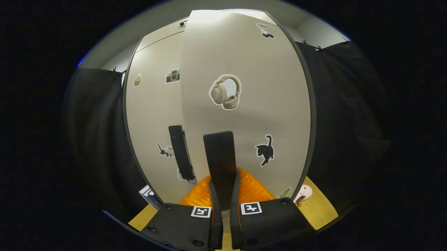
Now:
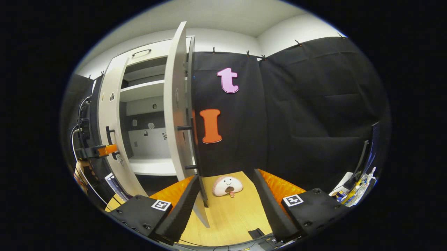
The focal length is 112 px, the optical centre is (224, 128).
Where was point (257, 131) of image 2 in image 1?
[327, 131]
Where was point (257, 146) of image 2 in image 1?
[325, 148]
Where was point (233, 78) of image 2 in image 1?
hidden
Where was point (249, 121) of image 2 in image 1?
[322, 118]
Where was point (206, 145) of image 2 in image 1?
hidden
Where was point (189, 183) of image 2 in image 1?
on the gripper
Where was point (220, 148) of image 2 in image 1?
hidden
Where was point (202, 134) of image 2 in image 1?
hidden
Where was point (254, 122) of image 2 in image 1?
[325, 120]
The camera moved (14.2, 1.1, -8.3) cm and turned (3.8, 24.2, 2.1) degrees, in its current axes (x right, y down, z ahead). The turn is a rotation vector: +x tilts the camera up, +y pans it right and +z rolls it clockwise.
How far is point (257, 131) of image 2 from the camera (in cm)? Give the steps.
Same point in image 1: (327, 131)
Lens distortion: too large to triangulate
Estimated depth: about 71.7 cm
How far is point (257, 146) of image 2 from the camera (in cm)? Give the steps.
Same point in image 1: (325, 148)
Lens distortion: too large to triangulate
Estimated depth: about 72.3 cm
